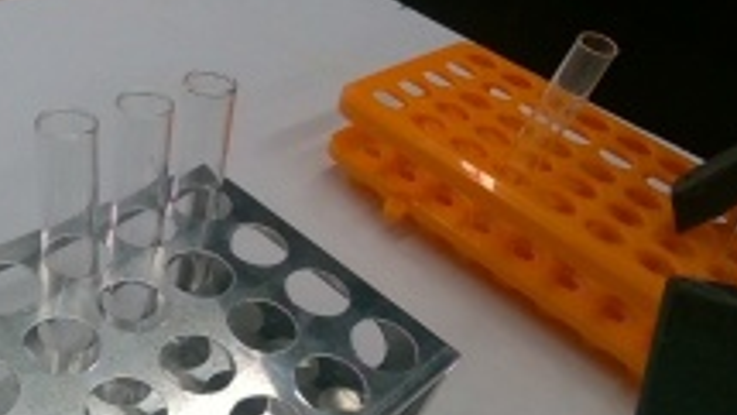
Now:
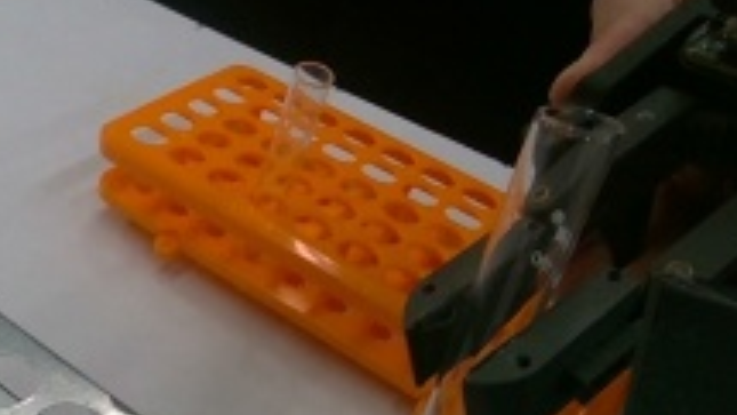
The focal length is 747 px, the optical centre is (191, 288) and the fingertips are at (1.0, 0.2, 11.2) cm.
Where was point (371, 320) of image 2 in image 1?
[607, 298]
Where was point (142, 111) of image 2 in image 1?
[378, 77]
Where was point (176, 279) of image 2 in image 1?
[400, 241]
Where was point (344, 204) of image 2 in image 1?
[584, 184]
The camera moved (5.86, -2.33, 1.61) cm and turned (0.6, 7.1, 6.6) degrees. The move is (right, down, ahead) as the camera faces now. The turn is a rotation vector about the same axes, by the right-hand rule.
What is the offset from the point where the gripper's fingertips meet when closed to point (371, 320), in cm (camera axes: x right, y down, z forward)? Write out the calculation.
In image 1: (607, 298)
Lens distortion: small
Corrected for the turn = (607, 298) rotated by (-0.6, -7.1, -6.6) degrees = (492, 265)
Shift in x = 492 − 371 = 121 px
Pixels from centre = 492 − 191 = 301 px
Depth = (focal length × move right − pixels from centre × move ahead) ÷ shift = (747 × 5.86 − 301 × 1.61) ÷ 121 = (4377.42 − 484.61) ÷ 121 = 3892.81 ÷ 121 = 32.2 cm
Right of the camera = (x − centre x) × depth ÷ focal length = (371 − 191) × 32.2 ÷ 747 = 7.8 cm
Down from the camera = (y − centre y) × depth ÷ focal length = (320 − 288) × 32.2 ÷ 747 = 1.4 cm
From the fingertips = (right, down, depth) − fingertips = (7.8, 1.4, 32.2) − (1.0, 0.2, 11.2) = (6.8, 1.2, 21.0) cm
Between the fingers? no
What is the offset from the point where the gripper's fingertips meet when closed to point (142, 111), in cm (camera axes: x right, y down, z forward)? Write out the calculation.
In image 1: (378, 77)
Lens distortion: small
Corrected for the turn = (378, 77) rotated by (-0.6, -7.1, -6.6) degrees = (258, 75)
Shift in x = 258 − 142 = 116 px
Pixels from centre = 258 − 191 = 67 px
Depth = (focal length × move right − pixels from centre × move ahead) ÷ shift = (747 × 5.86 − 67 × 1.61) ÷ 116 = (4377.42 − 107.87) ÷ 116 = 4269.55 ÷ 116 = 36.8 cm
Right of the camera = (x − centre x) × depth ÷ focal length = (142 − 191) × 36.8 ÷ 747 = -2.4 cm
Down from the camera = (y − centre y) × depth ÷ focal length = (111 − 288) × 36.8 ÷ 747 = -8.7 cm
From the fingertips = (right, down, depth) − fingertips = (-2.4, -8.7, 36.8) − (1.0, 0.2, 11.2) = (-3.4, -8.9, 25.6) cm
Between the fingers? no
